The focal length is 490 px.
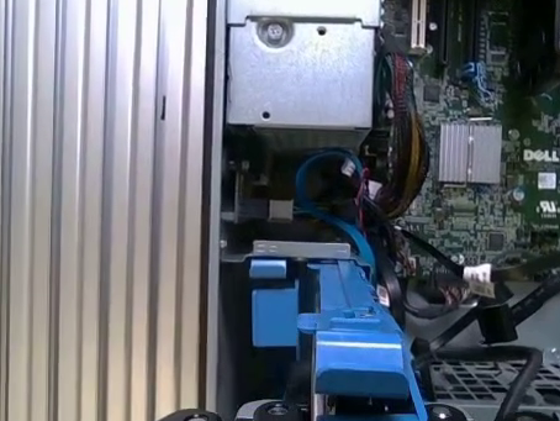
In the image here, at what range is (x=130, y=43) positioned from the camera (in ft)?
1.272

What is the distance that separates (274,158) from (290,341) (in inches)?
4.47

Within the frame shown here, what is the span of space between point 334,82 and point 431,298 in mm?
202

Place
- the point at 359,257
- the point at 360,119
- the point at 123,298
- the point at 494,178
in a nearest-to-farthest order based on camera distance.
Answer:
the point at 360,119
the point at 359,257
the point at 494,178
the point at 123,298

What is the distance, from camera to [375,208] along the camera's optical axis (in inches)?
10.72

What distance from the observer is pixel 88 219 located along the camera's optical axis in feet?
1.270

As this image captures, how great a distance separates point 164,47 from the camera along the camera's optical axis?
387 mm

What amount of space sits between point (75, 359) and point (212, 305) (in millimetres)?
235

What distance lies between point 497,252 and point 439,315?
6.2 centimetres

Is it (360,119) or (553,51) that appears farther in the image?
(553,51)

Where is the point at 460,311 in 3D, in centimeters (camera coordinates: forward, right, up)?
(35.1, 13.4, -7.5)

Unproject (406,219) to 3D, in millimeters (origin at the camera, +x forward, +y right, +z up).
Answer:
(348, 91, -6)

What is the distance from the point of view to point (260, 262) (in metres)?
0.219

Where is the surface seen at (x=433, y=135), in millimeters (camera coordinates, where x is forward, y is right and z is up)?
(346, 110, 54)

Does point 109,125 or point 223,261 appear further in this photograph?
point 109,125

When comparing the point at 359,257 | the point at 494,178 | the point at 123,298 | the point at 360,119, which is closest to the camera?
the point at 360,119

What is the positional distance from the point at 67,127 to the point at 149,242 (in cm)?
11.0

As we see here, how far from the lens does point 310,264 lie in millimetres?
221

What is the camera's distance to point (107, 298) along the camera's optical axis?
0.386 m

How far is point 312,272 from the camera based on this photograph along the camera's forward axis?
0.218 m

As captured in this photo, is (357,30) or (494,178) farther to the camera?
(494,178)

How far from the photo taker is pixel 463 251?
34.6 cm

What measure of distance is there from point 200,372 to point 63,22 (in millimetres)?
292
